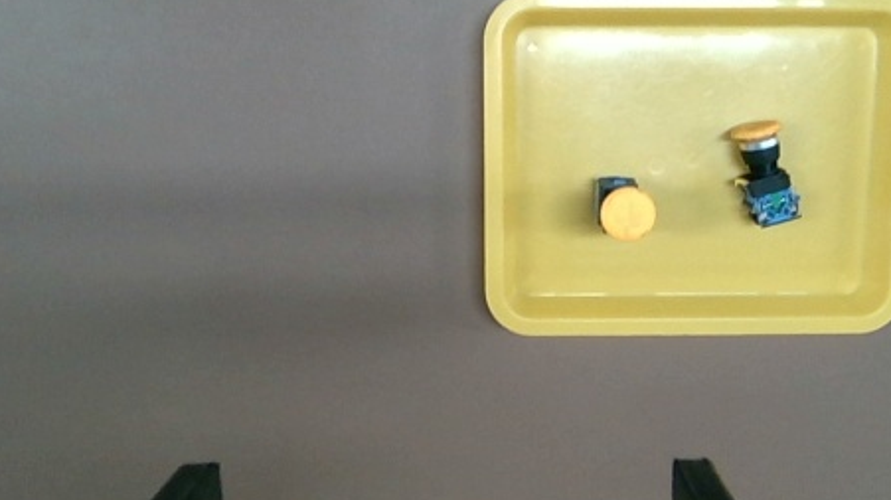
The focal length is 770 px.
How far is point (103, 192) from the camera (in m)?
0.611
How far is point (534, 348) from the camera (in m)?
0.633
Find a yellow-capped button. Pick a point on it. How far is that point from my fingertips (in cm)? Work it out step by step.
Where the fingertips would meet: at (448, 475), depth ≈ 16.4 cm
Yellow-capped button: at (627, 212), depth ≈ 53.7 cm
Ahead = object depth - fingertip depth = 53.7 - 16.4 = 37.3 cm
Right of the fingertips ≈ 10.1 cm
Down from the fingertips ≈ -4.9 cm
Total distance = √(ahead² + right² + down²) = √(37.3² + 10.1² + (-4.9)²) = 39.0 cm
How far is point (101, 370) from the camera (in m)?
0.635
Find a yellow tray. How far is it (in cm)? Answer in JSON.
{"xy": [605, 83], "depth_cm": 59.9}
